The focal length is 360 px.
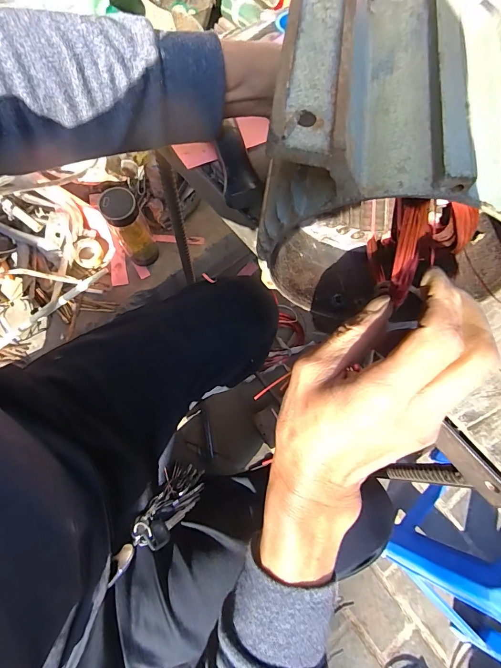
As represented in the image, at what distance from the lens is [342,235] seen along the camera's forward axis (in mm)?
302

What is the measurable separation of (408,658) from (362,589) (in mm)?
204

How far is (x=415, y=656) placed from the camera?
94.4 centimetres

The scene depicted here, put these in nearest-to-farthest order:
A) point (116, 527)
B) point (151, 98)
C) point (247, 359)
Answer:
point (151, 98) → point (116, 527) → point (247, 359)

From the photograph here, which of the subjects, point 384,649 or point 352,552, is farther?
point 384,649

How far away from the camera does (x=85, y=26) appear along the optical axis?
0.232 m

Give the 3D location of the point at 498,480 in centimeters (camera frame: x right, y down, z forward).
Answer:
(18.9, 11.1, 27.1)

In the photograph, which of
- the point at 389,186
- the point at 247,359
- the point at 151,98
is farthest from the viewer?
the point at 247,359

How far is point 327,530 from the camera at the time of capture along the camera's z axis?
0.218 meters

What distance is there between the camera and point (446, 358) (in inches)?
6.63

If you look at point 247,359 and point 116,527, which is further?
point 247,359

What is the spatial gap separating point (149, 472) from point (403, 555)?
2.385ft

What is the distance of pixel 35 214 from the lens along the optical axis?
701mm

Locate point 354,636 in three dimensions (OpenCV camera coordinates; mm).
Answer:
(266, 775, 913)

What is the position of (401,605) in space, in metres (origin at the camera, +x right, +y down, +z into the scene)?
(0.408, 0.733, 0.962)

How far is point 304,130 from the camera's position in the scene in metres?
0.156

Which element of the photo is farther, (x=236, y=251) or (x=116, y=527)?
(x=236, y=251)

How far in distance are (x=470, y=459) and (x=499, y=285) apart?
5.55 inches

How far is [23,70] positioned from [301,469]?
0.979 ft

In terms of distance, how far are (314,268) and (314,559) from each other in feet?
0.701

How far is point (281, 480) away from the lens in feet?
0.718

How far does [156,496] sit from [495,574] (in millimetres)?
625

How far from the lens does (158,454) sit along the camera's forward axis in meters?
0.471
